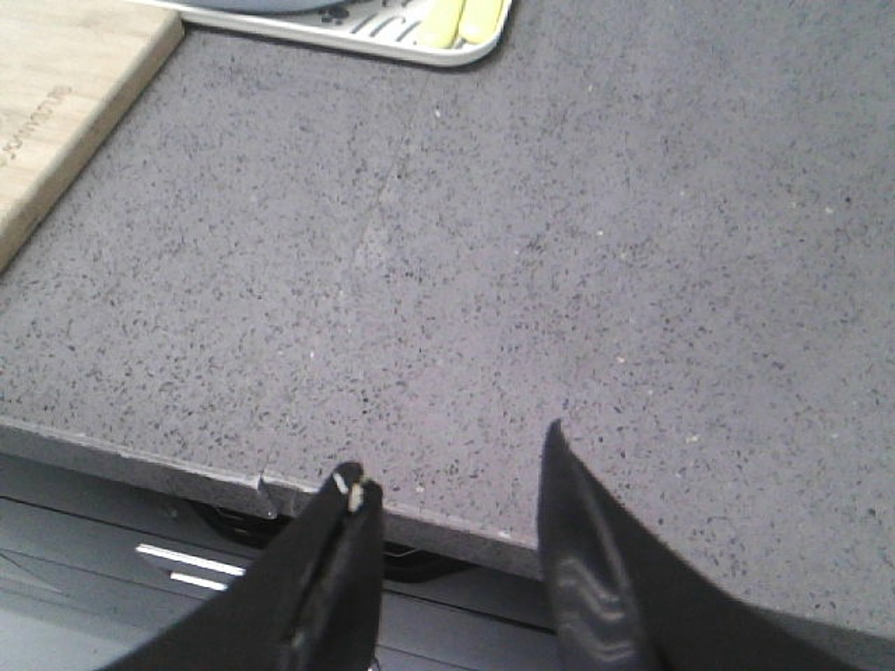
**How far is the wooden cutting board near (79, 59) in front of your fingers, counting only the direction they point?
A: 4.7 inches
B: 7.8 inches
C: 12.9 inches**
C

**Looking through the gripper camera, what's the vertical distance between the gripper's aim line and the wooden cutting board?
A: 2.8 inches down
B: 2.8 inches up**
B

**Suppose you drive the end effector forward by 20 inches. Would you still come up short of the tray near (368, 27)?
A: No
B: Yes**
A

**State the lateral offset of the wooden cutting board with respect to the gripper tips.
A: 8.5 inches left
B: 8.5 inches right**
A

**Which direction along the image's vertical axis must the gripper shift to point at the tray?
A: down
B: up**
B

**Side offset from my fingertips to the tray?
A: 2.1 inches left
B: 2.1 inches right**
A

